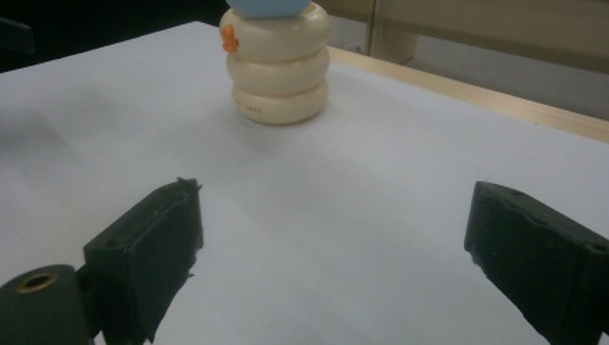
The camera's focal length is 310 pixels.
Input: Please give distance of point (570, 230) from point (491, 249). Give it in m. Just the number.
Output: 0.020
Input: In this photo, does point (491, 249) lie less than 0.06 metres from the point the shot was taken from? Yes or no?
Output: No.
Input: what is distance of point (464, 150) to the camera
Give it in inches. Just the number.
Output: 11.2
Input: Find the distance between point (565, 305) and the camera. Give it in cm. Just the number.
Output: 6.4
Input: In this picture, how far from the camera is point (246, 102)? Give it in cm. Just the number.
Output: 30.9
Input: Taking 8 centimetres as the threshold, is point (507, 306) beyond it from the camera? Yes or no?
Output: Yes.
